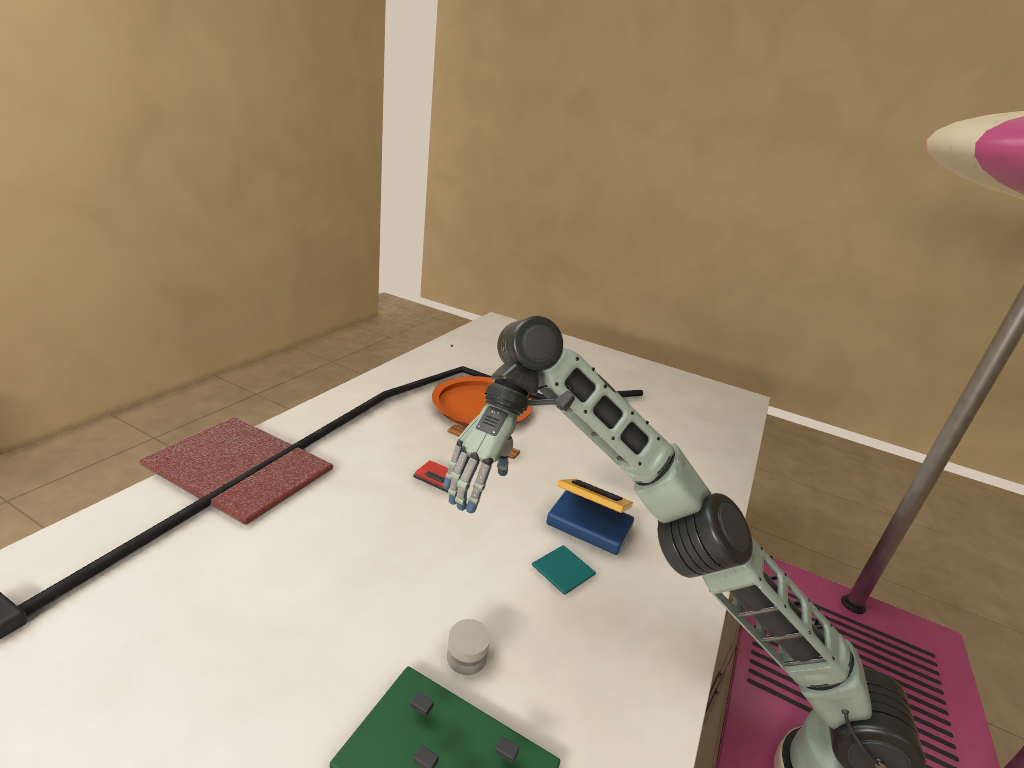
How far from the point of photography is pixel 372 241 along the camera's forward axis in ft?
13.797

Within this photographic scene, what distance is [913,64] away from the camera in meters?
3.004

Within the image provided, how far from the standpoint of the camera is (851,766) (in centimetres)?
91.6

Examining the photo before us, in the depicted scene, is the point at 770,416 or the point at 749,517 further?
the point at 770,416

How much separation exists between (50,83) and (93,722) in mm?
2533

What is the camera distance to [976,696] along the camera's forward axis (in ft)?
4.141

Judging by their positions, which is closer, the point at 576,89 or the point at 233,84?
the point at 233,84

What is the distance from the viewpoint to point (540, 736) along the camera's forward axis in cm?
85.3

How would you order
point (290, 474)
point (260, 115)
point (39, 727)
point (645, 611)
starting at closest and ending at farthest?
1. point (39, 727)
2. point (645, 611)
3. point (290, 474)
4. point (260, 115)

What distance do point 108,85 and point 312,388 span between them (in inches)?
67.69

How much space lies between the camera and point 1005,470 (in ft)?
11.345

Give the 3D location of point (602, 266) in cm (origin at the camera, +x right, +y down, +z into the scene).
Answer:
(69.1, -89.7, 420.3)

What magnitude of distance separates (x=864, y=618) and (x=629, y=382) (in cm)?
100.2

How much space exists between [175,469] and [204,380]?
2268 millimetres

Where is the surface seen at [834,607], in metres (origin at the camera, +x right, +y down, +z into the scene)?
(0.850, 0.589, 1.452)

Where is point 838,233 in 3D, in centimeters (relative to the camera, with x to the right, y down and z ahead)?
(203.5, -93.8, 343.1)

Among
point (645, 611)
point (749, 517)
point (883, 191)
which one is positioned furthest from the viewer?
point (883, 191)

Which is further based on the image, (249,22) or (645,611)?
(249,22)

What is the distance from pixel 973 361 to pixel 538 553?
11.522ft

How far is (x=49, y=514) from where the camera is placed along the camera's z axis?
2190mm

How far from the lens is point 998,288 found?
3167 mm

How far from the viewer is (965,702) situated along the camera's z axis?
1244 millimetres

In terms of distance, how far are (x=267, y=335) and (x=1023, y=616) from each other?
4.221 metres
